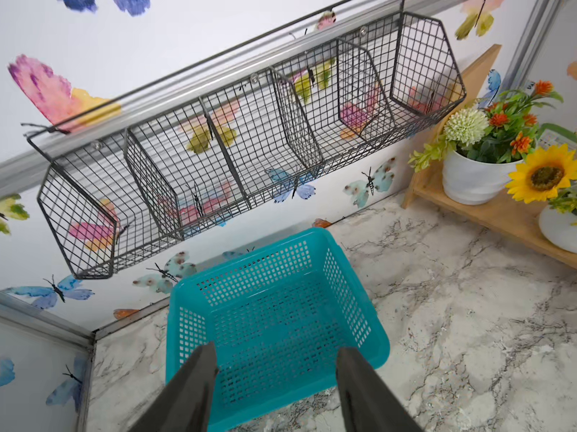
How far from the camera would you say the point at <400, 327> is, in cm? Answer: Approx. 47.6 cm.
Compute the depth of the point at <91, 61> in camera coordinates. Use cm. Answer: Approx. 29.7 cm.
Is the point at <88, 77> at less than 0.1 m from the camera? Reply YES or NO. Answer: NO.
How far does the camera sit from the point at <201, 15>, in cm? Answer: Approx. 32.5 cm.
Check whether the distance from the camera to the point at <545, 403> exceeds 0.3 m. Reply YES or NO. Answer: YES.
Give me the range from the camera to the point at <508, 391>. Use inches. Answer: Approx. 15.6 in.
